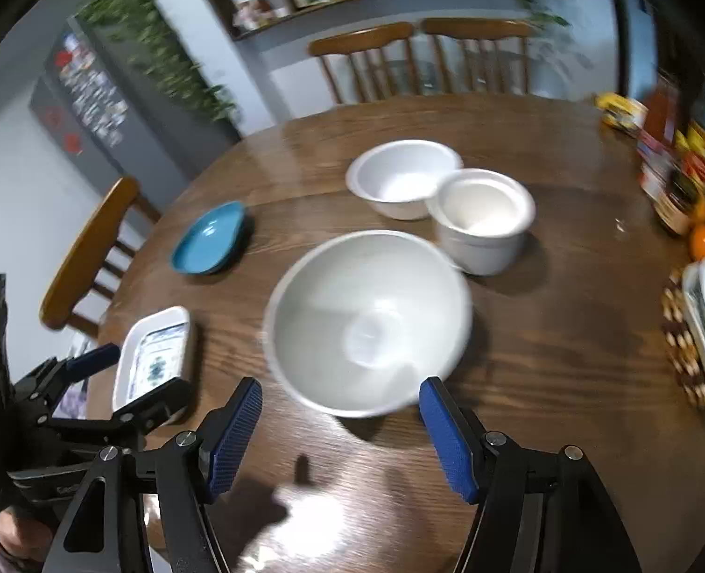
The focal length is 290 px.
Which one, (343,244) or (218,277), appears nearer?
(343,244)

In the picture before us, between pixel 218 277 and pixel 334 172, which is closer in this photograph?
pixel 218 277

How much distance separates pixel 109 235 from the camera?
1.692 feet

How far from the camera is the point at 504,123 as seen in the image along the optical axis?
376 mm

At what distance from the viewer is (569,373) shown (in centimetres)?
17.5

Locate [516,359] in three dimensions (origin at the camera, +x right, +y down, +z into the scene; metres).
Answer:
(0.131, 0.056, 0.197)

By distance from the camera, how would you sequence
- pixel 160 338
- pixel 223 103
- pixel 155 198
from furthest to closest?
pixel 155 198
pixel 223 103
pixel 160 338

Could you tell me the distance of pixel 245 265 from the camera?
0.35m

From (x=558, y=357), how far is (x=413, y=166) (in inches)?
10.04

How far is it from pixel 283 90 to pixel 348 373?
153.9cm

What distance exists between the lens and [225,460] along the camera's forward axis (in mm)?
70

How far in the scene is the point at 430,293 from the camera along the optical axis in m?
0.21

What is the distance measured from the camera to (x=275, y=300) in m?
0.22

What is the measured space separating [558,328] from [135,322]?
22.30 inches

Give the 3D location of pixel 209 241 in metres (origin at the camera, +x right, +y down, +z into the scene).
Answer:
(-0.222, -0.074, 0.407)

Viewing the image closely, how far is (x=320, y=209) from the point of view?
367 millimetres

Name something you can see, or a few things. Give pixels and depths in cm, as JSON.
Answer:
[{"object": "round brown wooden table", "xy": [554, 342], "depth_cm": 19.3}, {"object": "medium white bowl", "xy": [403, 178], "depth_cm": 32.9}, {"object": "large white round bowl", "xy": [368, 323], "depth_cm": 25.4}, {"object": "smaller white straight-sided bowl", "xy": [482, 217], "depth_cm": 24.4}]

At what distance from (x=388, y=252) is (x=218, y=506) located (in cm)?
28.0
